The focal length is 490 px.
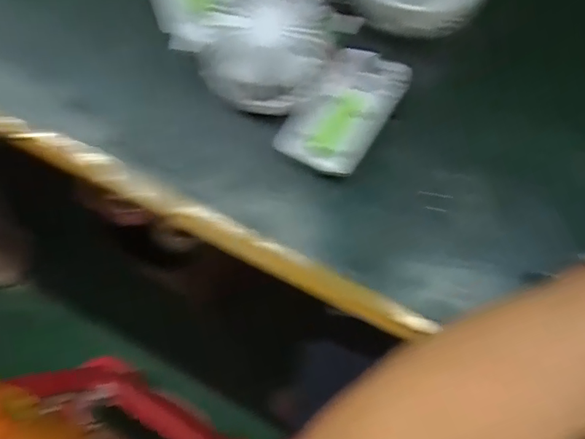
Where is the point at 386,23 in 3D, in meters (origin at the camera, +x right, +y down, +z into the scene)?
(0.067, -0.141, 0.349)

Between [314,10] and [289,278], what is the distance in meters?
0.18

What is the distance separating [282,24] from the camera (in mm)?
324

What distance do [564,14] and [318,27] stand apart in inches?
11.59

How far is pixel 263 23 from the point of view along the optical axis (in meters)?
0.33

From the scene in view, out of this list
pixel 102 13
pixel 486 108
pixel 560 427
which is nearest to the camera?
pixel 560 427

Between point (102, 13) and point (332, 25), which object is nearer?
point (332, 25)

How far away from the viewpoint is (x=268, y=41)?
326mm

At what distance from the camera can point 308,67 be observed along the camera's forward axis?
0.33 meters

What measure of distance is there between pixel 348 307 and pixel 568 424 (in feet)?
0.47

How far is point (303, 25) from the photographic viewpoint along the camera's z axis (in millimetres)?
322

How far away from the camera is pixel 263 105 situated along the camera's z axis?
340 mm

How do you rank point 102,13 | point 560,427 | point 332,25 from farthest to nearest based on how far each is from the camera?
point 102,13
point 332,25
point 560,427

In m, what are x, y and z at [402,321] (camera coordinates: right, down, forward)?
(0.069, 0.065, 0.308)

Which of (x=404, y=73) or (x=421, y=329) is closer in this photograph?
(x=421, y=329)

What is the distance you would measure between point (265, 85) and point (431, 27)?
128mm

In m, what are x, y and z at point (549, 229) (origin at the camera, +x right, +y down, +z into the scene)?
(0.292, 0.011, 0.553)

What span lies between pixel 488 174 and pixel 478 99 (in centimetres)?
9.3

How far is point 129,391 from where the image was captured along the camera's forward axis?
2.329 feet

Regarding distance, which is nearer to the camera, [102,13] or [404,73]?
[404,73]

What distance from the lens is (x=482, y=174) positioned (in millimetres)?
606

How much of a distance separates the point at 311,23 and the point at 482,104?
32.3 cm

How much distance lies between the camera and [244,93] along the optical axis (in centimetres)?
33.7
